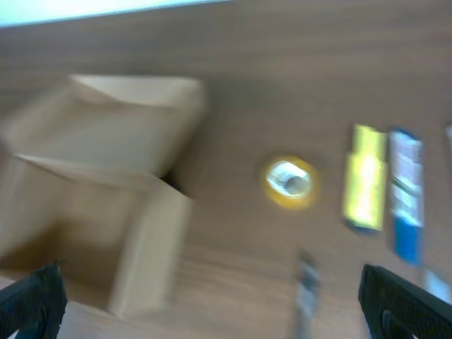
Is the yellow highlighter at pixel column 365, row 175 more than 8 cm wide from edge to edge?
[1] No
[2] Yes
=> 1
Relative to the blue marker at pixel column 405, row 144, how far left/right, up/down and forward/back is the yellow highlighter at pixel column 365, row 175, using the camera's directions?
[1] right: 5 cm, down: 3 cm and back: 1 cm
[2] left: 5 cm, up: 3 cm and back: 1 cm
[3] left: 5 cm, down: 3 cm and back: 1 cm
[4] right: 5 cm, up: 3 cm and back: 1 cm
=> 3
